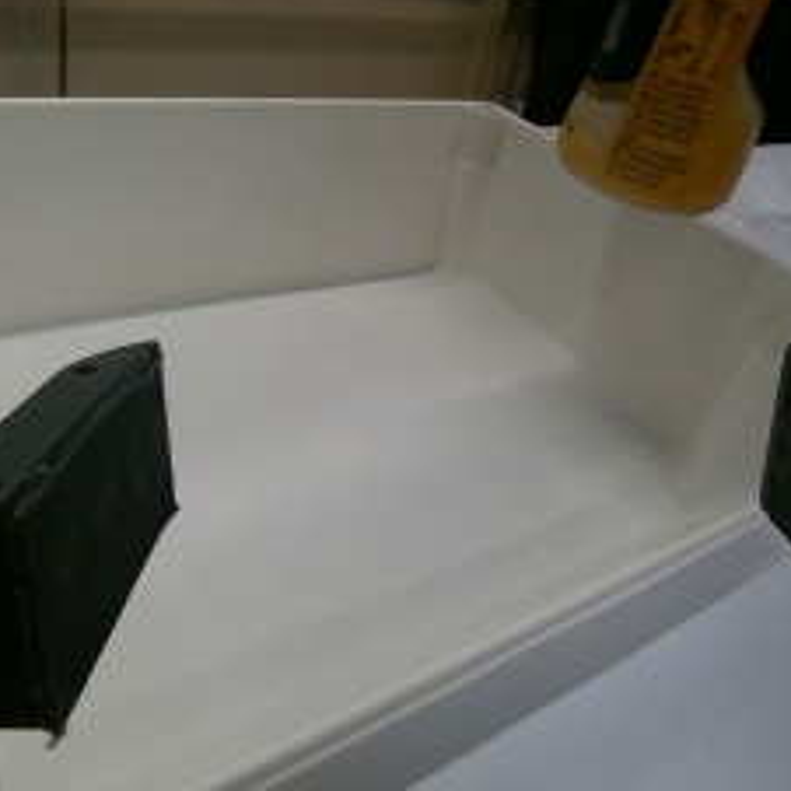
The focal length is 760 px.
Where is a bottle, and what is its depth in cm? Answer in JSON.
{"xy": [663, 124], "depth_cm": 22.2}
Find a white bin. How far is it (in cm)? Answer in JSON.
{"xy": [470, 344], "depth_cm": 32.8}
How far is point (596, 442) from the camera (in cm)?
28.8
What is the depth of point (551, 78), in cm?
158.8
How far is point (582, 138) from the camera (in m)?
0.24
